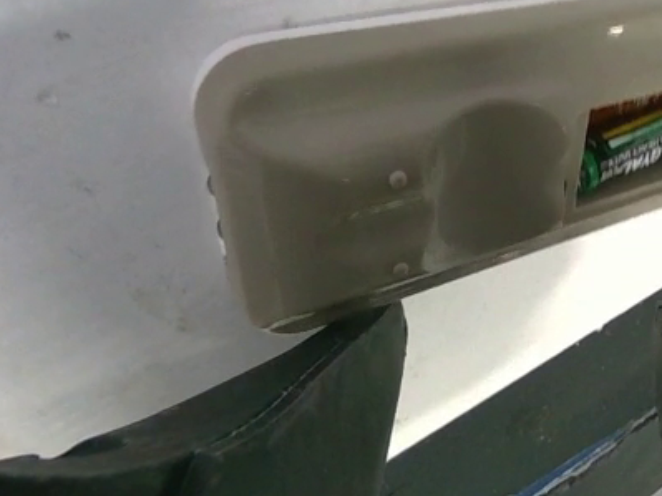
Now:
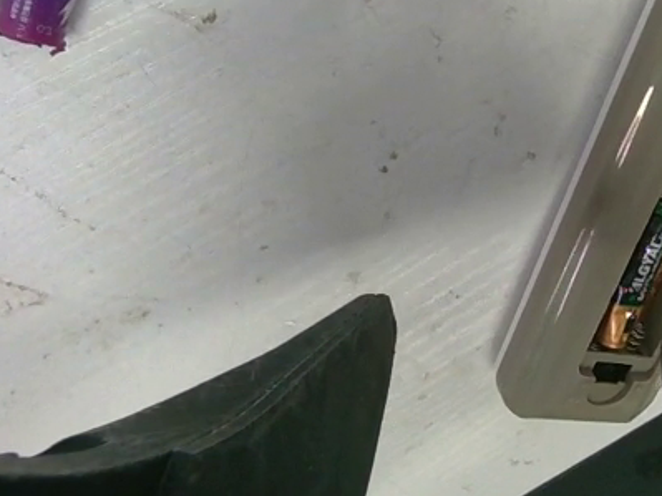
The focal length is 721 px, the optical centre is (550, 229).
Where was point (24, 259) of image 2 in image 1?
out of view
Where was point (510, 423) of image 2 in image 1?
hidden
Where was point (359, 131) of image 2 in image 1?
out of view
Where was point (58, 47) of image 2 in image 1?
out of view
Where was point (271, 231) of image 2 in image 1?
[82, 6]
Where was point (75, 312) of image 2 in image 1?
out of view
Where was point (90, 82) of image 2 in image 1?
out of view
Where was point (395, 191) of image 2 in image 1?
out of view
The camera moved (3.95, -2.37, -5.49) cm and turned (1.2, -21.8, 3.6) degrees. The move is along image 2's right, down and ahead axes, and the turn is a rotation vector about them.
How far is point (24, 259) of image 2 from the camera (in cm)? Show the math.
In image 1: out of view, so can't triangulate
Depth: about 14.5 cm
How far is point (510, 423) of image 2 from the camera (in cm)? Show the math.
In image 1: hidden, so can't triangulate
Depth: about 21.8 cm
